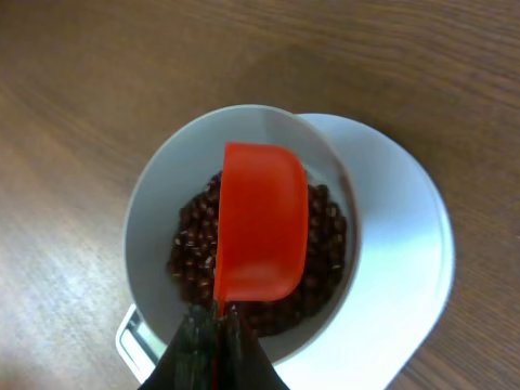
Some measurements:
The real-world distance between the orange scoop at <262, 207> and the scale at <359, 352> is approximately 10 cm.
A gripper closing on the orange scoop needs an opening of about 3 cm.
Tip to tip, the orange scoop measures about 5 cm.
